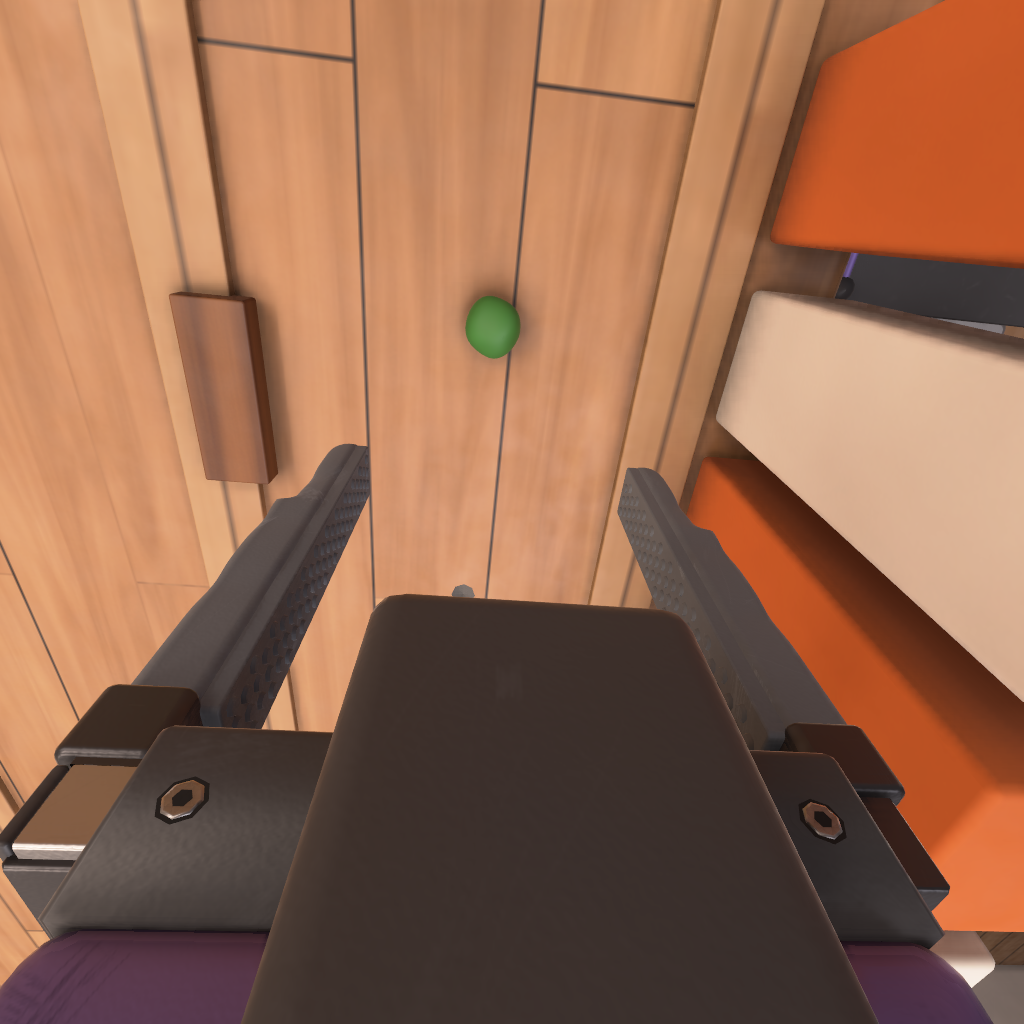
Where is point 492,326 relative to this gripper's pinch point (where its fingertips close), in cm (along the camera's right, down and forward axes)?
(-0.9, -11.6, 18.8)

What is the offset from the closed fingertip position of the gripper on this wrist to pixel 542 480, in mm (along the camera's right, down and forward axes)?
(31, -17, 282)

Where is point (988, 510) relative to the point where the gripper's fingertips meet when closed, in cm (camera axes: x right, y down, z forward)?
(17.9, 1.0, 2.3)

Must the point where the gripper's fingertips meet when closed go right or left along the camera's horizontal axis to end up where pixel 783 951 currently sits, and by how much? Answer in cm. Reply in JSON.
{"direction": "right", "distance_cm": 1.9}

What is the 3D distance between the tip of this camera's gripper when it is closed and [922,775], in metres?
0.210

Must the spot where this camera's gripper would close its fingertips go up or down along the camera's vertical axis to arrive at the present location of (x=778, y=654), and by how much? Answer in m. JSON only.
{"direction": "down", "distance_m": 0.036}

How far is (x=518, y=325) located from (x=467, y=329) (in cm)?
3.6

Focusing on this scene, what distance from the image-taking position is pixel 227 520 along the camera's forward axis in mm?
453

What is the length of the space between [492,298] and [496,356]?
0.038 metres

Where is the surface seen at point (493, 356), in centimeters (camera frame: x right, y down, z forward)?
(-1.3, -11.1, 37.4)

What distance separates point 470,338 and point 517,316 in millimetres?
36

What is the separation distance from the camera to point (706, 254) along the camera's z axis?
1.182 feet

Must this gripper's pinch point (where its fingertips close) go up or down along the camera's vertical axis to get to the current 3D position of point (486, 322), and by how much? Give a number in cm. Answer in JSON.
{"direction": "up", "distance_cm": 11.9}

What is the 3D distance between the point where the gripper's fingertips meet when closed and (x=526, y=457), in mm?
274

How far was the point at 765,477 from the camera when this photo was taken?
0.411 metres

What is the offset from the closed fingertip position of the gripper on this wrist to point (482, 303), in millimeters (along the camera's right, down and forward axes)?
(-16, -133, 190)

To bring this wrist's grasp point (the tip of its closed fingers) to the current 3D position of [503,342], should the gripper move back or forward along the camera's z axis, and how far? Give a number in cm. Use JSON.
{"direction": "forward", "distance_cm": 19.4}

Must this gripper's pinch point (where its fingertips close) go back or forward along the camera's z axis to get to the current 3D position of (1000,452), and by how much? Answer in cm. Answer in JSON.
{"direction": "forward", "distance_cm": 2.0}

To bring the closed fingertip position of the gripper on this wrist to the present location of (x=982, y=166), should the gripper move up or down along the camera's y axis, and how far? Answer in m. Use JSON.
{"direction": "up", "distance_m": 0.125}

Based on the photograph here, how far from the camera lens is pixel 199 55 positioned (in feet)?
1.013
